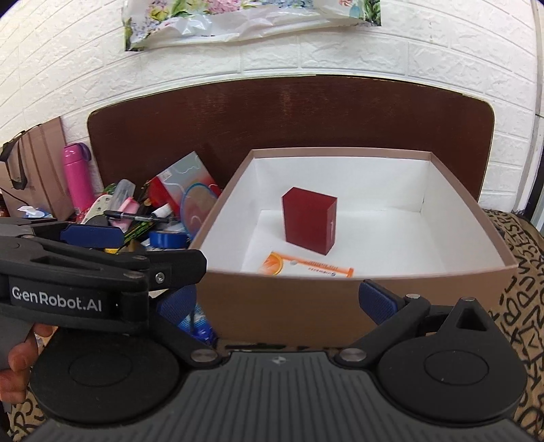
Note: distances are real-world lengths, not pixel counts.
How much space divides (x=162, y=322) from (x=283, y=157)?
0.36m

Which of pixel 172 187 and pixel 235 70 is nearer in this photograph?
pixel 172 187

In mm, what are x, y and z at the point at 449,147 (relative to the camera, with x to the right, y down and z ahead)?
(320, -138, 386)

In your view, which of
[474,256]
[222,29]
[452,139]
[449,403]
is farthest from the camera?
[452,139]

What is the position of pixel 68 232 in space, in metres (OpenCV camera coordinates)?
(-0.159, 0.009, 0.143)

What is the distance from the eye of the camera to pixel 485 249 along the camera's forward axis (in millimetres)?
204

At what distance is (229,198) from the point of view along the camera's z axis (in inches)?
12.04

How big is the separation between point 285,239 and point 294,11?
37.8 centimetres

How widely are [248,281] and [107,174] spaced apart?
514mm

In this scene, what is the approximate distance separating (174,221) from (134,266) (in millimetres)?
299

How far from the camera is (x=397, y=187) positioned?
0.40 m

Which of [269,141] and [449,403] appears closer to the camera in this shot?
[449,403]

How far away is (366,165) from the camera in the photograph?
0.39 meters

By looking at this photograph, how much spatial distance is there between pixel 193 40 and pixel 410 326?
487 millimetres

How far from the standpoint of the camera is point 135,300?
6.7cm

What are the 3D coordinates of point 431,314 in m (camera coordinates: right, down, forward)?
(0.058, 0.036, 0.079)

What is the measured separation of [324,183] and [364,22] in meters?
0.28

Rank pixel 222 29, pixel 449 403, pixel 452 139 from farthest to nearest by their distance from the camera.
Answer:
pixel 452 139
pixel 222 29
pixel 449 403

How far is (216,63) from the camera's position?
0.38 m

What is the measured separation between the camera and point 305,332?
0.23 metres

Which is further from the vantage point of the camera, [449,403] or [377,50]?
[377,50]

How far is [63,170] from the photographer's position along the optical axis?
1.526 ft

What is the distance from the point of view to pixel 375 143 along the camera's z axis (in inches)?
16.05
